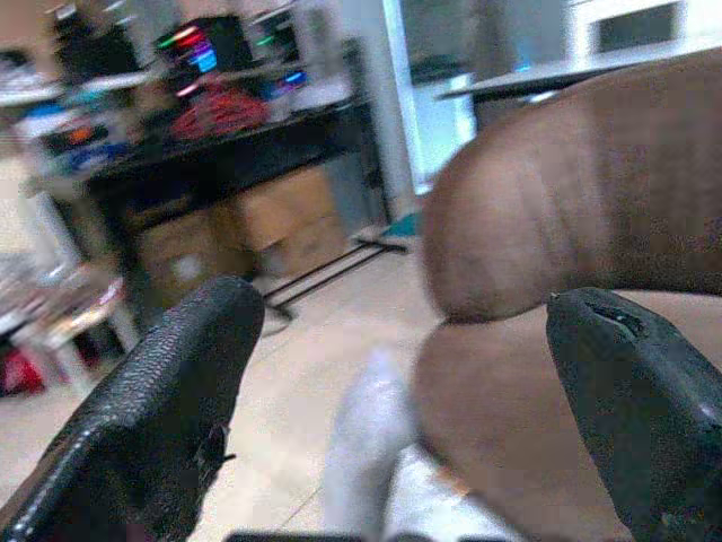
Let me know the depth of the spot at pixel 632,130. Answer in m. Approximately 0.753 meters.
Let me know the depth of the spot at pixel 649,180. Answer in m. Approximately 0.736 meters.
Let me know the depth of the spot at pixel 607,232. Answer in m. Approximately 0.764 meters.
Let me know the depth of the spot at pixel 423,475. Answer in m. Approximately 0.532 meters.
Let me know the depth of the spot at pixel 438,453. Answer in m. Approximately 0.584 meters.
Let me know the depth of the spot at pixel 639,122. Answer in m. Approximately 0.752 meters.
